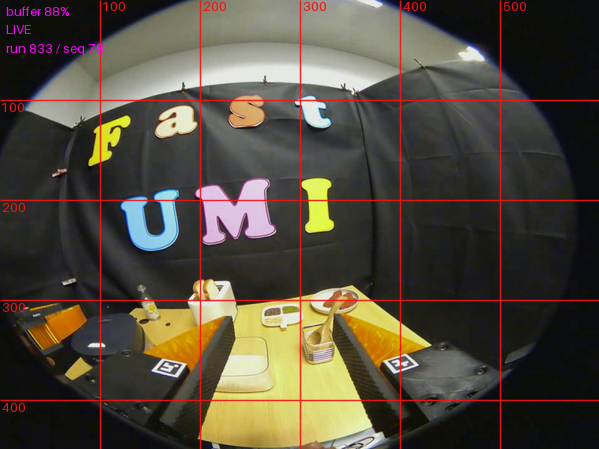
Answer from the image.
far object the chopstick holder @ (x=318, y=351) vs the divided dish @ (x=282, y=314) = divided dish
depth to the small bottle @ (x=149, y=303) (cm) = 58.9
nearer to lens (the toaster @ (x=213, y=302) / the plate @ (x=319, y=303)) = toaster
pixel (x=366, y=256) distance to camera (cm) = 118.7
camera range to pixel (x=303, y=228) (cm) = 103.6
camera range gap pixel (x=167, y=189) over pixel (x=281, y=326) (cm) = 13.5
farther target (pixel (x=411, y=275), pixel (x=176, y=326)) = pixel (x=411, y=275)
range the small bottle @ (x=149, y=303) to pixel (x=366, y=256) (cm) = 120.6
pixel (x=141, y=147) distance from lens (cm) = 68.2
